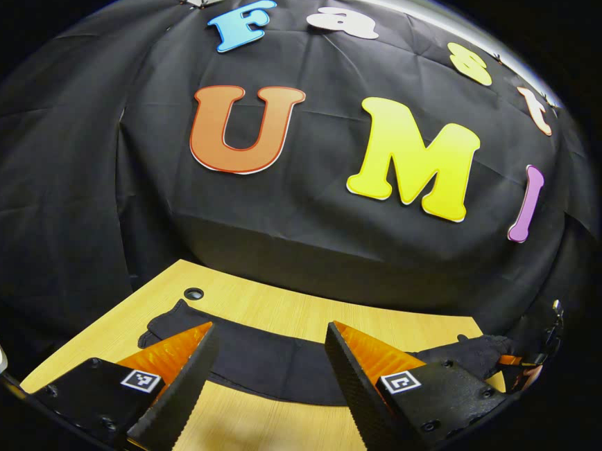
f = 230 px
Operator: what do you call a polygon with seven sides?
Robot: a seven-sided polygon is called a heptagon.
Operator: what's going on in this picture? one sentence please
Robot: a two-fingered gripper is over a wooden table with a dark piece of fabric lying on it, in front of a black backdrop with colorful letters.
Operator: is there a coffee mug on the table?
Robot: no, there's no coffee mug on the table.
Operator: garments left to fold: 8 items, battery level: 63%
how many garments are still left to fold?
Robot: 8 items
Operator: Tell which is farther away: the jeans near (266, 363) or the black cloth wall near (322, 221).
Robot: The black cloth wall.
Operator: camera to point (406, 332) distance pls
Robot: Roughly 50.0 centimeters.
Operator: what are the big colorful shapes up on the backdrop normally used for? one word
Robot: spelling
